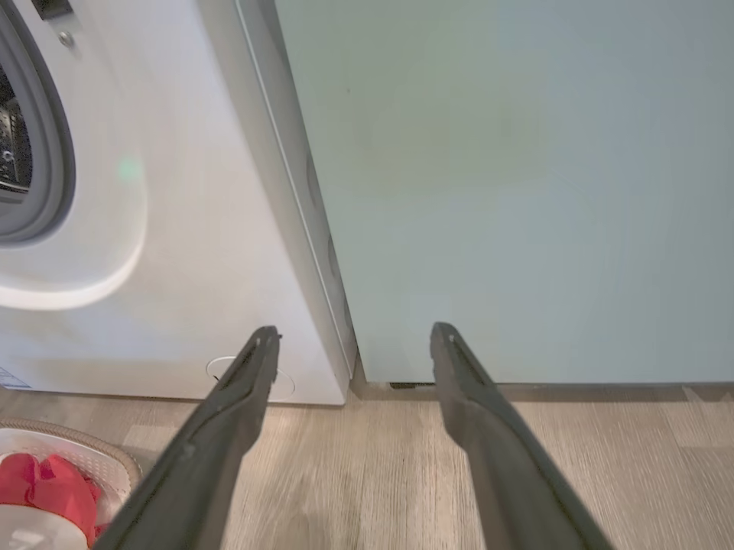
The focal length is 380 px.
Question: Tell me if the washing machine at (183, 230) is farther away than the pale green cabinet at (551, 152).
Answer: Yep.

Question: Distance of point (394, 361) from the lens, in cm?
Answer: 40.9

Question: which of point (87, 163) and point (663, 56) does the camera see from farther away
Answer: point (87, 163)

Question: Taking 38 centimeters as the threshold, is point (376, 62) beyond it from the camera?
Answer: Nope.

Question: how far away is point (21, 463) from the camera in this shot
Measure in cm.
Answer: 38.0

